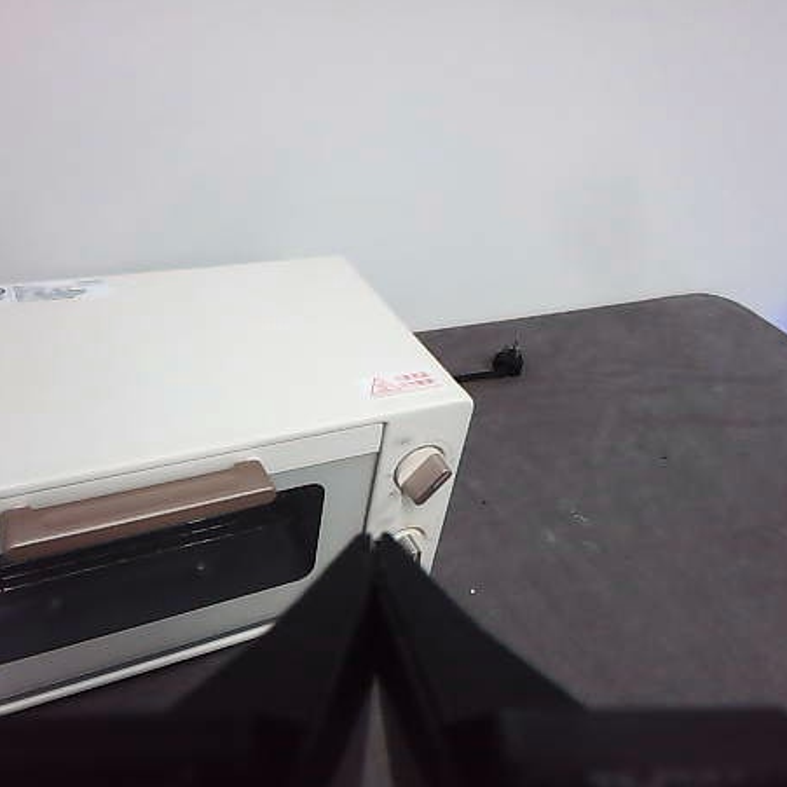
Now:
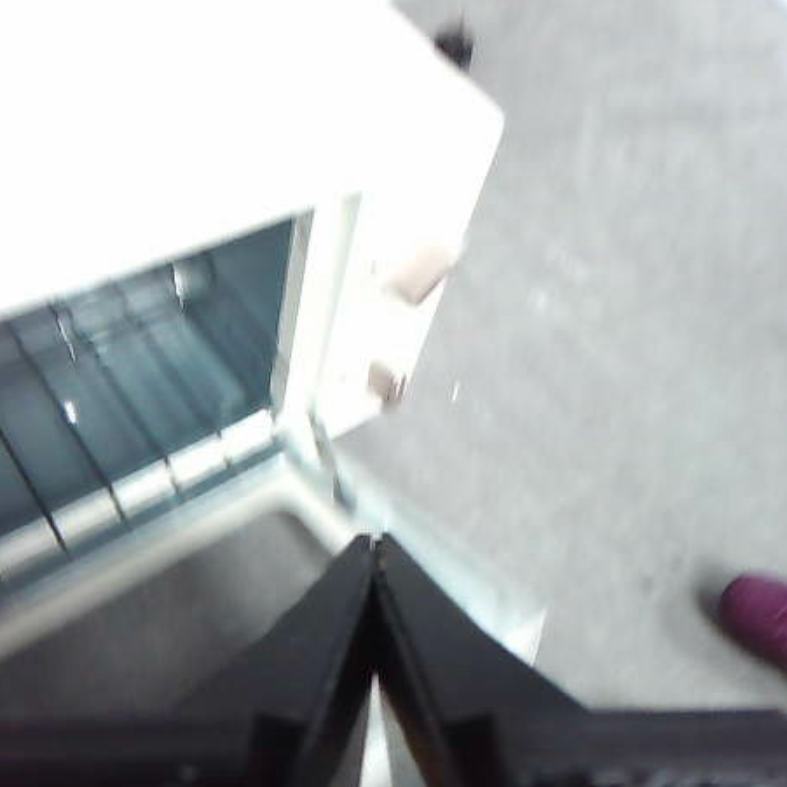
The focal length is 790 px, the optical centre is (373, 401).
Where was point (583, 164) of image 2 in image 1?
[600, 448]
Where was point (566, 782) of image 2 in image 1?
on the gripper
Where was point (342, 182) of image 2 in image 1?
[371, 415]
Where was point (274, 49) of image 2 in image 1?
[349, 350]
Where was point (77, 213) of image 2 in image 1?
[232, 417]
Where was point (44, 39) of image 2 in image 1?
[232, 340]
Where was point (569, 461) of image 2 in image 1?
[555, 652]
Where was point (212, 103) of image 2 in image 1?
[309, 373]
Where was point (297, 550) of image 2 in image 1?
hidden
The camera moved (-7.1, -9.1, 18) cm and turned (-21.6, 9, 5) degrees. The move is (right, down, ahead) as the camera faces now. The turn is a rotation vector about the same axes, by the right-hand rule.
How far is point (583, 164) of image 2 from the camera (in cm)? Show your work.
In image 1: (600, 448)
Lens distortion: small
Corrected for the turn = (600, 448) rotated by (21.6, -9, -5) degrees = (468, 129)
Disparity in x = 468 - 583 = -115 px
Pixels from centre = 468 - 373 = 95 px
Depth = (focal length × move right - pixels from centre × move ahead) / disparity = (790 × (-7.1) - 95 × 18) / (-115) = (-5609 - 1710) / (-115) = -7319 / (-115) = 63.6 cm
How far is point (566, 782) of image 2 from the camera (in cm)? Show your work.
In image 1: it moves with the camera, so can't triangulate
Estimated depth ≈ 5.1 cm
